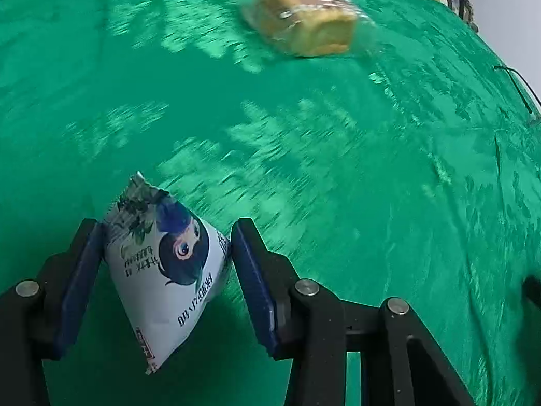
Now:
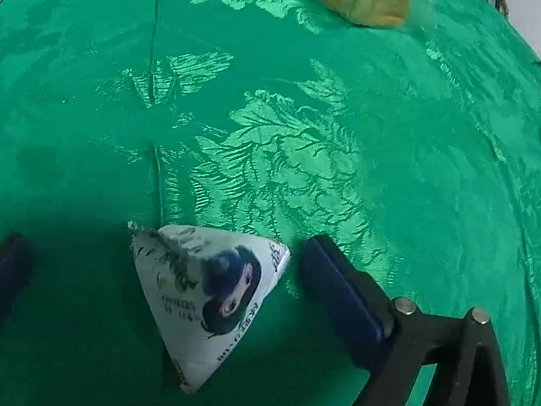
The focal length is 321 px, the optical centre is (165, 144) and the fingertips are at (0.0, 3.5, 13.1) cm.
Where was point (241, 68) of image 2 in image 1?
[174, 116]
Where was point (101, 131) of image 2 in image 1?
[46, 187]
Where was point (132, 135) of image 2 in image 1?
[72, 190]
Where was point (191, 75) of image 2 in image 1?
[127, 127]
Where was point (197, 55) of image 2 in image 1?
[133, 105]
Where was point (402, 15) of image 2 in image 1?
[347, 42]
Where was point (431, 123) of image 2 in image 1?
[368, 154]
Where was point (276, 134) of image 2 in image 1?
[201, 182]
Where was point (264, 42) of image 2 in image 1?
[199, 86]
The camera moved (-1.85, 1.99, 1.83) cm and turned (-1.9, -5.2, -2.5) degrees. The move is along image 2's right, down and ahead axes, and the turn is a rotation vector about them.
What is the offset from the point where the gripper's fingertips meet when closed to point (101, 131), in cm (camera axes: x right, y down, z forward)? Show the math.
In image 1: (46, 187)
Lens distortion: small
Without the rotation = (46, 187) rotated by (1.9, 5.2, 2.5) degrees = (77, 171)
Disparity in y = 171 - 131 = 40 px
Pixels from centre = 171 - 144 = 27 px
Depth = (focal length × move down - pixels from centre × move ahead) / disparity = (321 × 1.99 - 27 × 1.83) / 40 = (638.79 - 49.41) / 40 = 589.38 / 40 = 14.7 cm
Right of the camera = (x - centre x) × depth / focal length = (101 - 165) × 14.7 / 321 = -2.9 cm
Down from the camera = (y - centre y) × depth / focal length = (131 - 144) × 14.7 / 321 = -0.6 cm
From the fingertips = (right, down, depth) - fingertips = (-2.9, -0.6, 14.7) - (0.0, 3.5, 13.1) = (-2.9, -4.1, 1.6) cm
Would closing now pinch that exact spot? no
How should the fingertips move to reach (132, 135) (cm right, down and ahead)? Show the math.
In image 1: (72, 190)
Lens distortion: small
Without the rotation = (72, 190) rotated by (1.9, 5.2, 2.5) degrees = (102, 175)
Disparity in y = 175 - 135 = 40 px
Pixels from centre = 175 - 144 = 31 px
Depth = (focal length × move down - pixels from centre × move ahead) / disparity = (321 × 1.99 - 31 × 1.83) / 40 = (638.79 - 56.73) / 40 = 582.06 / 40 = 14.6 cm
Right of the camera = (x - centre x) × depth / focal length = (132 - 165) × 14.6 / 321 = -1.5 cm
Down from the camera = (y - centre y) × depth / focal length = (135 - 144) × 14.6 / 321 = -0.4 cm
From the fingertips = (right, down, depth) - fingertips = (-1.5, -0.4, 14.6) - (0.0, 3.5, 13.1) = (-1.5, -3.9, 1.5) cm
Would closing now pinch that exact spot? no
